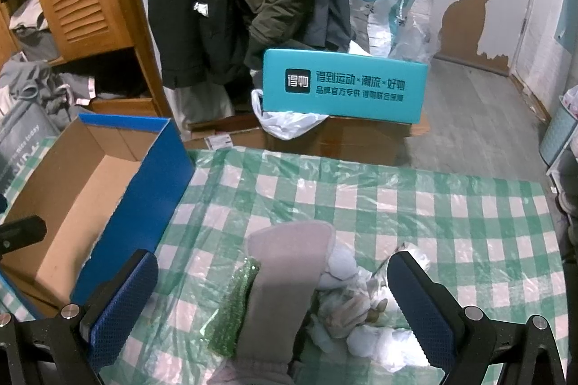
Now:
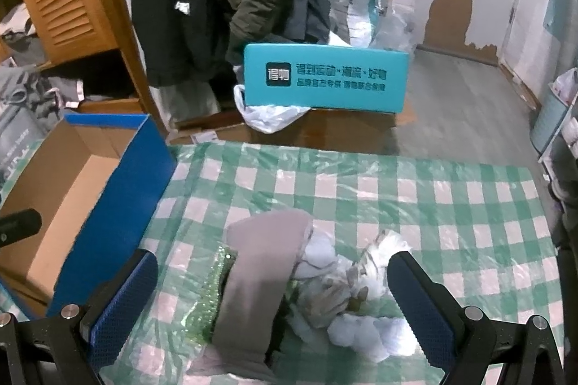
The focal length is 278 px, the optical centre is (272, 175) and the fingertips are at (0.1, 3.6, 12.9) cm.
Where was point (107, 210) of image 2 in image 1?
[126, 214]
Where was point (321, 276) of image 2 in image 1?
[342, 287]
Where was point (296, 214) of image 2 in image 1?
[319, 225]
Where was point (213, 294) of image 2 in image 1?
[238, 305]
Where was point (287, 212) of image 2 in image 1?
[310, 223]
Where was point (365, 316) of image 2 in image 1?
[384, 327]
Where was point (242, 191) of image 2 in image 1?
[262, 199]
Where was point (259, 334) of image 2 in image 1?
[281, 345]
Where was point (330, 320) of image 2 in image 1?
[350, 331]
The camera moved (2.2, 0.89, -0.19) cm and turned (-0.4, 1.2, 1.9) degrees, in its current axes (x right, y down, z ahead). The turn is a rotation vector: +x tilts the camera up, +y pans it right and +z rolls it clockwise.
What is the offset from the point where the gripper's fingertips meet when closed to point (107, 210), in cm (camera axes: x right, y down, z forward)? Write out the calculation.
Same point in image 1: (126, 214)
Lens distortion: too large to triangulate
Depth by eye ≈ 28.1 cm
Right of the camera ≈ -19.2 cm
Down from the camera ≈ 4.0 cm
Offset = (right, down, depth) - fingertips = (-19.2, 4.0, 28.1) - (0.1, 3.6, 12.9) = (-19.3, 0.4, 15.2) cm
Between the fingers? no
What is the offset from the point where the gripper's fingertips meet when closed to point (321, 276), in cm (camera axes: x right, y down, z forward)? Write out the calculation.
Same point in image 1: (342, 287)
Lens distortion: too large to triangulate
Depth by eye ≈ 28.8 cm
Right of the camera ≈ 5.3 cm
Down from the camera ≈ 11.0 cm
Offset = (right, down, depth) - fingertips = (5.3, 11.0, 28.8) - (0.1, 3.6, 12.9) = (5.2, 7.4, 15.9) cm
Between the fingers? no
